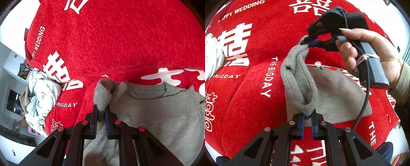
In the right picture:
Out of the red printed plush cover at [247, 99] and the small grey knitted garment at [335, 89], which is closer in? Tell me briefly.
The red printed plush cover is closest.
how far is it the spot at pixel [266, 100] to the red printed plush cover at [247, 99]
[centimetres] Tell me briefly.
I'd say 6.9 cm.
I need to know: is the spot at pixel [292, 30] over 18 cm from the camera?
yes
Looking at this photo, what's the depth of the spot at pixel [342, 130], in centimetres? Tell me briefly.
Maybe 6.7 cm.
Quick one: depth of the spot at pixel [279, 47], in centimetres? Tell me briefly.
Roughly 34.1 cm from the viewpoint.
